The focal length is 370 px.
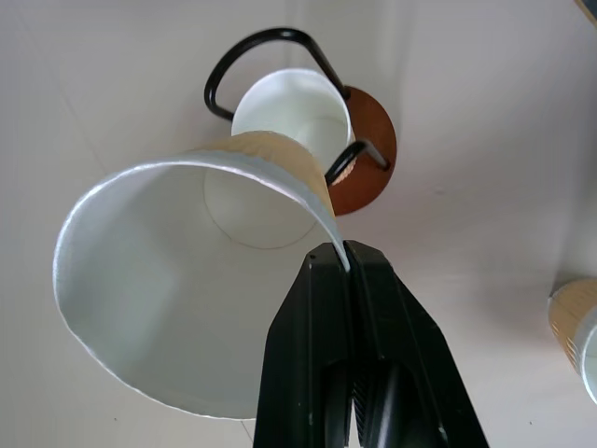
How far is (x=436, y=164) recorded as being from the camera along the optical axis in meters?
0.279

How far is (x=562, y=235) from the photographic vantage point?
10.33 inches

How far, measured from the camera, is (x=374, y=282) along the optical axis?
2.80 inches

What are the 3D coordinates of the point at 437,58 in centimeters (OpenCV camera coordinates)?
(10.3, -12.5, 27.2)

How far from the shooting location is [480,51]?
26.3 centimetres

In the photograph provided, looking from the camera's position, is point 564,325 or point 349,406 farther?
point 564,325

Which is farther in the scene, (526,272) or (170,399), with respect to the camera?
(526,272)

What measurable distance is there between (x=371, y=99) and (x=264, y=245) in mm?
167

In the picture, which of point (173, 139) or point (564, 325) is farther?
point (173, 139)

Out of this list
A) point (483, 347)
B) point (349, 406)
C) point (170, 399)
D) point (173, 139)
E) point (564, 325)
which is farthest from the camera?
point (173, 139)

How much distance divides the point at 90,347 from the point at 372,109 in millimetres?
250

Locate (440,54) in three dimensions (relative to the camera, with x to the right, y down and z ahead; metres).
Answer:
(0.105, -0.127, 0.271)

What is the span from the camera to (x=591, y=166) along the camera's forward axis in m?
0.252

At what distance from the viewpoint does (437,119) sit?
0.276 metres

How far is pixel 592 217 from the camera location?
0.840 feet

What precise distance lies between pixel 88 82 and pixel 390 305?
412 mm

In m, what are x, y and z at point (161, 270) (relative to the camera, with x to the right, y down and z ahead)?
(-0.048, 0.016, 0.129)

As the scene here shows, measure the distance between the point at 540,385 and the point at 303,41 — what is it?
29.5 centimetres

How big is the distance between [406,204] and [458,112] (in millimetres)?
78

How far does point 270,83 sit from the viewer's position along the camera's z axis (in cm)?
21.5

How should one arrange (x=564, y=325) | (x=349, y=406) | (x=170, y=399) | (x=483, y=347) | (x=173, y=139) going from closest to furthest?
(x=349, y=406) < (x=170, y=399) < (x=564, y=325) < (x=483, y=347) < (x=173, y=139)

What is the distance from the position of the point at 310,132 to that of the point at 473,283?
17.2cm

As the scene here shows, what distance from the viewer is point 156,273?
125 mm
